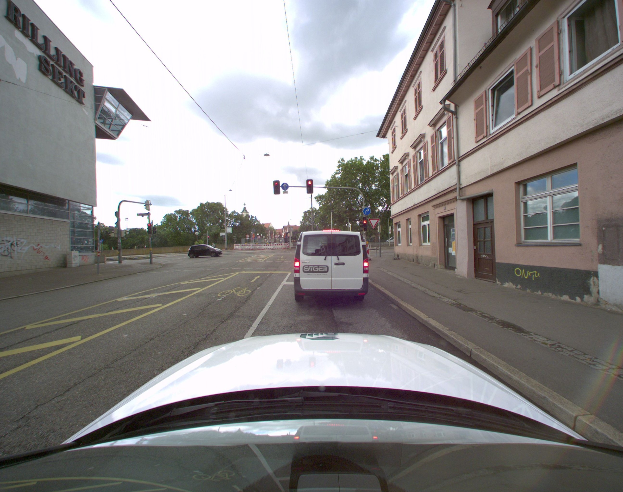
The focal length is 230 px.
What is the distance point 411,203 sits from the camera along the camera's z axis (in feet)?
48.8

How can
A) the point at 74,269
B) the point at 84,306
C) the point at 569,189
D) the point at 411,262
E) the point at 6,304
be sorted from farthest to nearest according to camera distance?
the point at 74,269
the point at 411,262
the point at 6,304
the point at 84,306
the point at 569,189

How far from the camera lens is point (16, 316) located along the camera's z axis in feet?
17.3

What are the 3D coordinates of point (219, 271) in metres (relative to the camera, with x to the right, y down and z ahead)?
(-5.12, 1.40, 12.43)

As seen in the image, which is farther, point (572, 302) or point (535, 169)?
point (535, 169)

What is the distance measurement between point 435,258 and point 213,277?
1077cm

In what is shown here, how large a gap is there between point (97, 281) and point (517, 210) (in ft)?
56.6

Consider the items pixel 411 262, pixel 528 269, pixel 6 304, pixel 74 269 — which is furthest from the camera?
pixel 74 269

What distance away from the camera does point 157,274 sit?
1230 centimetres

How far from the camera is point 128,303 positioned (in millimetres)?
6138

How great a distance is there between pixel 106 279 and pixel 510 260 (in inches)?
673

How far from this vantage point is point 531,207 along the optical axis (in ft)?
21.5

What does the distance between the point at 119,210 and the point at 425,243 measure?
2551 cm

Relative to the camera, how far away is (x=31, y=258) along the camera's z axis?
14057 mm

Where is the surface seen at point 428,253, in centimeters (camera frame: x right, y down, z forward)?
(610, 46, 1259)

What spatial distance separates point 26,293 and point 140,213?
34.9 ft

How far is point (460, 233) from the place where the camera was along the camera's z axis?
9463 millimetres

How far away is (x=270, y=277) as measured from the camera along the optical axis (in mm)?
10239

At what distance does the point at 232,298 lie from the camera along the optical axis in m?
6.54

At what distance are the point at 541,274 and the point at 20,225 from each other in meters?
24.2

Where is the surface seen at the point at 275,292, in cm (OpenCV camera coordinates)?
(-126, 147, 726)

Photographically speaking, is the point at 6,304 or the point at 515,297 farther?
the point at 6,304
